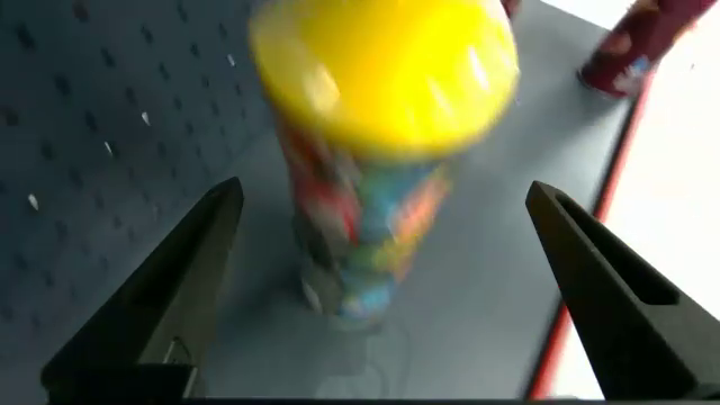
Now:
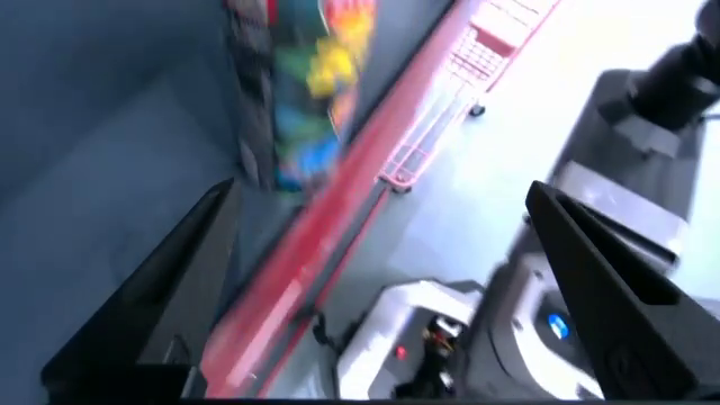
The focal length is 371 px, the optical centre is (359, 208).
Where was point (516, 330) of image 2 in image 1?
out of view
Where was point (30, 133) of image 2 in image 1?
[226, 388]
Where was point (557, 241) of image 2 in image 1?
on the gripper
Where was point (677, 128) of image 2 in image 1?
out of view
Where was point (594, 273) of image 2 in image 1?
on the gripper
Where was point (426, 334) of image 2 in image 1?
out of view
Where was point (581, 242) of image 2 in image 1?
on the gripper
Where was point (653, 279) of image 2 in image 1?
on the gripper
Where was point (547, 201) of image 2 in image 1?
on the gripper
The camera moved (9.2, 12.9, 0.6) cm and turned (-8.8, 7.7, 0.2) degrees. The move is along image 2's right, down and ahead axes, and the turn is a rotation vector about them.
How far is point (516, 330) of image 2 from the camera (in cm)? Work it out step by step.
In image 1: out of view, so can't triangulate
Depth ≈ 34.8 cm
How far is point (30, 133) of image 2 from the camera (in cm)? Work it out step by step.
In image 1: (226, 388)
Lens distortion: small
Corrected for the turn = (226, 388) rotated by (8.8, -7.7, -0.2) degrees = (177, 331)
Parallax in y = 331 - 133 = 198 px
Pixels from centre = 331 - 208 = 123 px
Depth = (focal length · move down - pixels from centre · move ahead) / parallax = (371 · 12.9 - 123 · 0.6) / 198 = (4785.9 - 73.8) / 198 = 4712.1 / 198 = 23.8 cm
